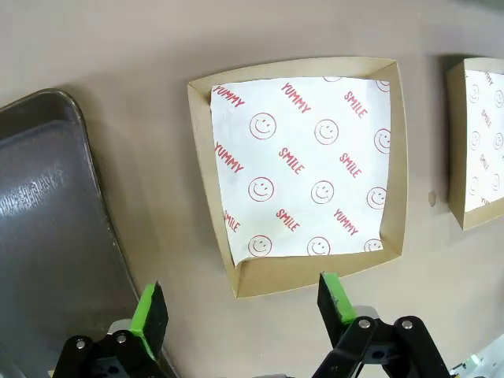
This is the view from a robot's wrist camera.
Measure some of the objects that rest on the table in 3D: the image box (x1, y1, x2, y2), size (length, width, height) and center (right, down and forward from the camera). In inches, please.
- brown cardboard tray: [188, 57, 408, 298], [6.0, 5.5, 1.2], [1.5, -0.4, 7.4] in

